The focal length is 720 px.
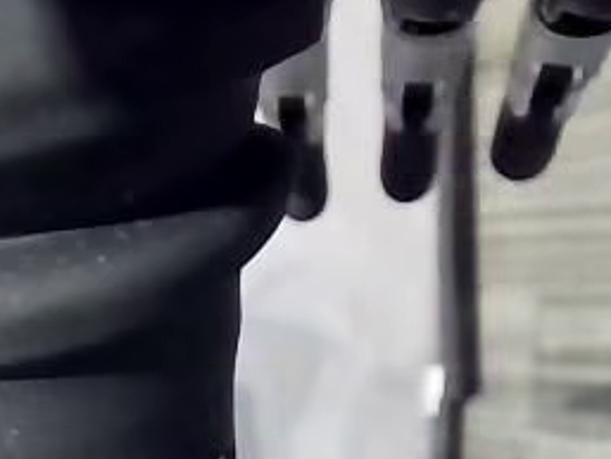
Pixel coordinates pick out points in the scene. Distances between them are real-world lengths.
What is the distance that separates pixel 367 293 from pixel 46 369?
492 millimetres

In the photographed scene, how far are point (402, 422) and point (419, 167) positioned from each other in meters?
0.454

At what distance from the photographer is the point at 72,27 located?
4.9 cm

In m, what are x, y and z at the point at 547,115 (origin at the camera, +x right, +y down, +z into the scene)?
(0.050, -0.023, 0.147)

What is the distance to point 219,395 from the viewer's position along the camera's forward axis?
0.259 feet

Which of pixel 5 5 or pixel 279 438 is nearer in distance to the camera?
pixel 5 5

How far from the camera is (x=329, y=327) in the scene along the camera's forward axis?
505 mm

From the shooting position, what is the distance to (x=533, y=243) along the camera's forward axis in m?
0.620

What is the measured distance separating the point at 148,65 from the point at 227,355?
0.118ft

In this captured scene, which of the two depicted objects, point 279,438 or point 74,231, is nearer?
point 74,231

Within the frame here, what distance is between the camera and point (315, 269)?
0.493m

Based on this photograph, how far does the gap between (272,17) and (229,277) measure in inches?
0.98

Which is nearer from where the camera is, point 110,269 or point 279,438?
point 110,269

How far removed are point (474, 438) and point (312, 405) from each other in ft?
0.771

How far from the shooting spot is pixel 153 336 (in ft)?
0.219

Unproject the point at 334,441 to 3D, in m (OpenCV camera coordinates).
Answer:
(0.021, 0.153, 0.509)

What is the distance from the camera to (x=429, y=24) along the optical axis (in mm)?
115

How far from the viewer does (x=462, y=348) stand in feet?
2.126

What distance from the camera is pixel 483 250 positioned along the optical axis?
65.2cm

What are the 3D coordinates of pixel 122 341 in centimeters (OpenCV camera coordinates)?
(-1.6, 1.0, 6.5)
